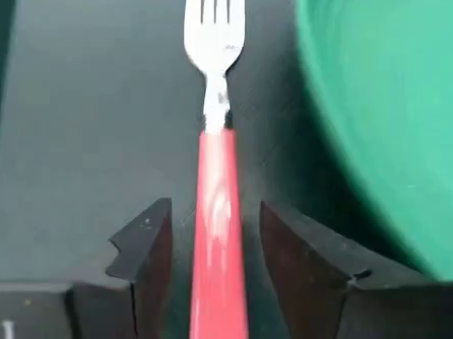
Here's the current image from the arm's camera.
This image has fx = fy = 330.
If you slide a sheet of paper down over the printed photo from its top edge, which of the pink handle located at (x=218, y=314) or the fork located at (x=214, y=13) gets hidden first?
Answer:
the fork
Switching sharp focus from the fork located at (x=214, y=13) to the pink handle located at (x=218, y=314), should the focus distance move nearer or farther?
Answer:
nearer
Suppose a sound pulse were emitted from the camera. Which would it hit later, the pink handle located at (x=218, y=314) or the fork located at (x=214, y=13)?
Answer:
the fork
